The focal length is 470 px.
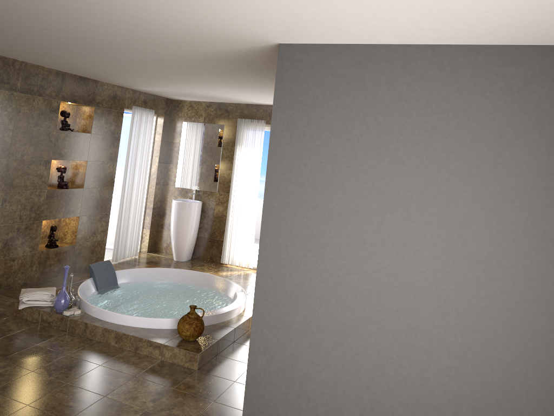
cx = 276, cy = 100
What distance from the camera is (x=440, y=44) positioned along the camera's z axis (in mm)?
2802

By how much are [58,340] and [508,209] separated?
3.74 metres

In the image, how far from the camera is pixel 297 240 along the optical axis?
2939 millimetres

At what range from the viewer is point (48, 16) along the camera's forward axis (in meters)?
3.05

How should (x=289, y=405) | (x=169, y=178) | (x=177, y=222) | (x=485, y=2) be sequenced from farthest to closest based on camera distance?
(x=169, y=178) > (x=177, y=222) > (x=289, y=405) > (x=485, y=2)

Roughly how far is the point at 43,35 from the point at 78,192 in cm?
298

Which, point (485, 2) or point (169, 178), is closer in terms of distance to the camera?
point (485, 2)

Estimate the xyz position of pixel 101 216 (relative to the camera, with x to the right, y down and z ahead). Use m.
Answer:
(-2.41, 1.60, 6.45)

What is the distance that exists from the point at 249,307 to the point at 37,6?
144 inches

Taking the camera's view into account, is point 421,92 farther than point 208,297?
No

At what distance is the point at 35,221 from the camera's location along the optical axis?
5.43 m

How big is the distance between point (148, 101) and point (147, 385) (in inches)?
178

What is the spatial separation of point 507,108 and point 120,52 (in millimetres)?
3059

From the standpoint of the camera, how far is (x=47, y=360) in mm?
3632

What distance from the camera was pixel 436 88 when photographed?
277cm

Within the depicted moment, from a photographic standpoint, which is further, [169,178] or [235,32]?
[169,178]

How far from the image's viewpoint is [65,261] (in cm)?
587

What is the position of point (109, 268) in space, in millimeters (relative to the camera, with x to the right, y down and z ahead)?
(-1943, 1942, 5408)

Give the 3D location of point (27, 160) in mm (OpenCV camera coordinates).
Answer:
(-2816, 673, 5273)

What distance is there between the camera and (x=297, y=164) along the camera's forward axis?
3010 millimetres

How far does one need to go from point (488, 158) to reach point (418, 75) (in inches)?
24.3

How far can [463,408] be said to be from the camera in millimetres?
2495

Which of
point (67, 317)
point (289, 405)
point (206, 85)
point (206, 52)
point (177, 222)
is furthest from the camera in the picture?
point (177, 222)
